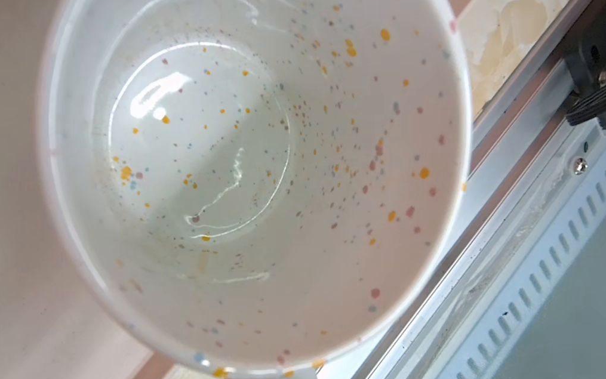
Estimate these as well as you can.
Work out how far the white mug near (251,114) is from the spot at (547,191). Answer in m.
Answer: About 0.208 m.
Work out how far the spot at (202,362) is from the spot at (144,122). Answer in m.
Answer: About 0.086 m.
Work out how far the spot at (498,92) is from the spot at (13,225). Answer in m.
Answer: About 0.243 m.
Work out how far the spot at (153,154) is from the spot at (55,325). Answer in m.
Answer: About 0.074 m.
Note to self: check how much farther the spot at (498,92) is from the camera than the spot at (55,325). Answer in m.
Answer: About 0.092 m.
